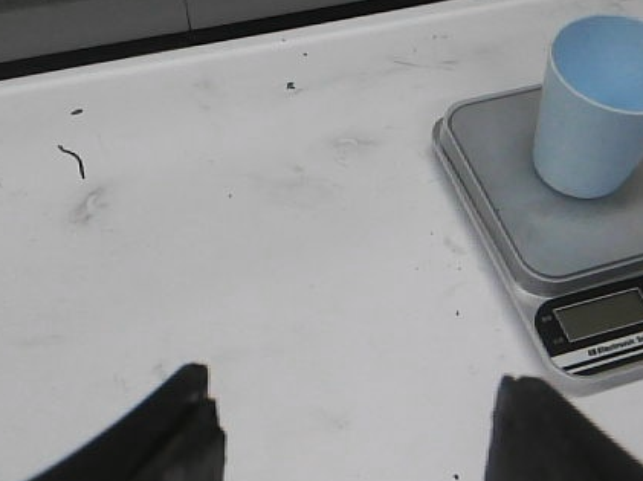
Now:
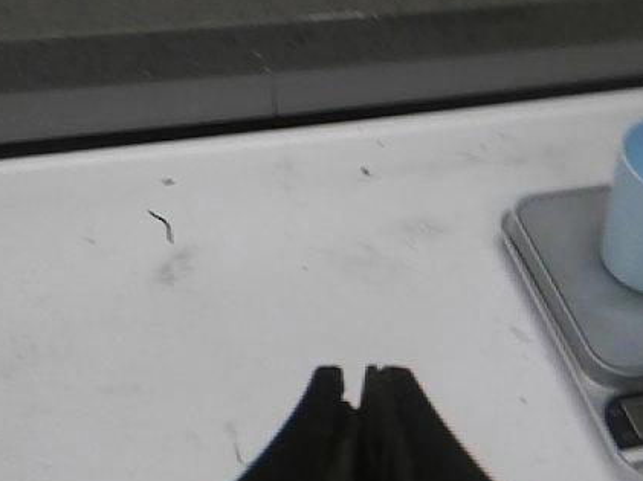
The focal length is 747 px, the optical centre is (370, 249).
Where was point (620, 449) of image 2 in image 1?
[551, 355]
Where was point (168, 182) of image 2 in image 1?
[78, 112]
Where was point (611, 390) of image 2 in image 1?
[541, 297]
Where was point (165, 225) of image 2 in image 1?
[77, 160]
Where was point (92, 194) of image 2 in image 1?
out of view
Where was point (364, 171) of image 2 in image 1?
[289, 86]
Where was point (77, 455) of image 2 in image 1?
[3, 408]
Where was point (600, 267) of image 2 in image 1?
[531, 173]
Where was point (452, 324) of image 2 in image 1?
[385, 242]
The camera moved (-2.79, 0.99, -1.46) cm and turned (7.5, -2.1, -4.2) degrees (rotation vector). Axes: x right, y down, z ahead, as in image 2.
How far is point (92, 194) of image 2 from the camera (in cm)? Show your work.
Same point in image 1: out of view, so can't triangulate
Estimated depth ≈ 53.3 cm
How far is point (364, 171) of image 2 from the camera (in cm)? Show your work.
Same point in image 1: (289, 86)
Lens distortion: small
Without the rotation = (289, 86) rotated by (-7.5, 2.1, 4.2) degrees = (326, 182)
Parallax in x = 326 - 364 = -38 px
Pixels from centre = 326 - 370 = -44 px
Depth = (focal length · move right - pixels from centre · move ahead) / parallax = (747 · (-2.79) - (-44) · (-1.46)) / (-38) = (-2084.13 - 64.24) / (-38) = -2148.37 / (-38) = 56.5 cm
